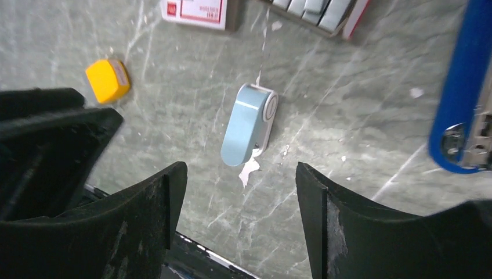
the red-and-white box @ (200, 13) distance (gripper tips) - 0.14 meters
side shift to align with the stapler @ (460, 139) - 0.14 meters right
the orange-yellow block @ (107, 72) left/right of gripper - left
